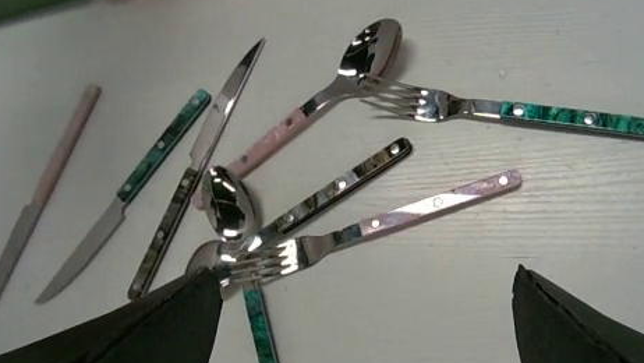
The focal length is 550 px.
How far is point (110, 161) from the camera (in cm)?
47.0
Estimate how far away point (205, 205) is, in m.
0.41
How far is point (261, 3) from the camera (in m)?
0.45
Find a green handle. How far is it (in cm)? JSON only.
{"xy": [200, 101], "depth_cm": 44.5}
